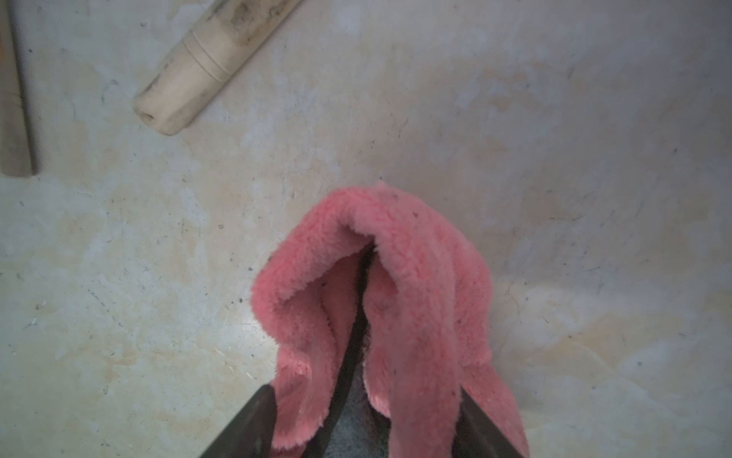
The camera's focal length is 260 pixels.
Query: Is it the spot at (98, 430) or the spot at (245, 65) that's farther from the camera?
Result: the spot at (98, 430)
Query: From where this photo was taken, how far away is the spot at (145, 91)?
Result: 130 mm
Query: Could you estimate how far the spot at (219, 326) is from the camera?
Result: 177 mm
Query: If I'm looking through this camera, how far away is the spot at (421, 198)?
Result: 138 mm
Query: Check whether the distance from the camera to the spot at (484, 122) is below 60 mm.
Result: no
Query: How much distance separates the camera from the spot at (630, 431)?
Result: 142 mm
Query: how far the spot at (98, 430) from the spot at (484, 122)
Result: 364 mm
